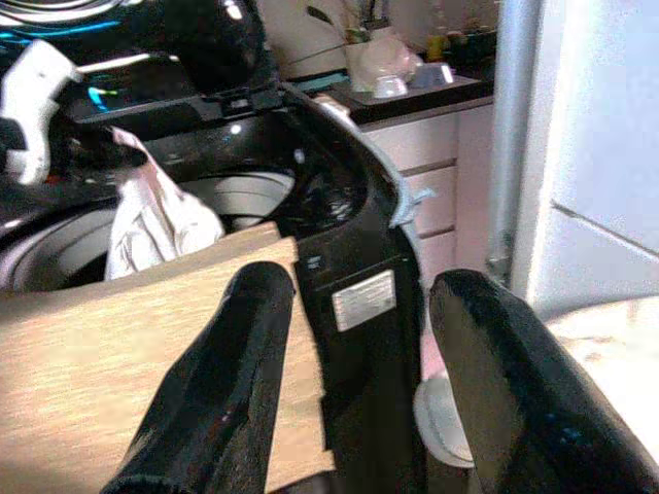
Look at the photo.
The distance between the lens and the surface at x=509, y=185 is 0.349m.
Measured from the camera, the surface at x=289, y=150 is 0.607m away.
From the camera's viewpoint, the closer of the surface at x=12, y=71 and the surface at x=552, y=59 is the surface at x=552, y=59.
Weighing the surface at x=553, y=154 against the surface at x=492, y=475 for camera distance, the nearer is the surface at x=492, y=475.
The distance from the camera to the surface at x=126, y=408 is 0.365m.
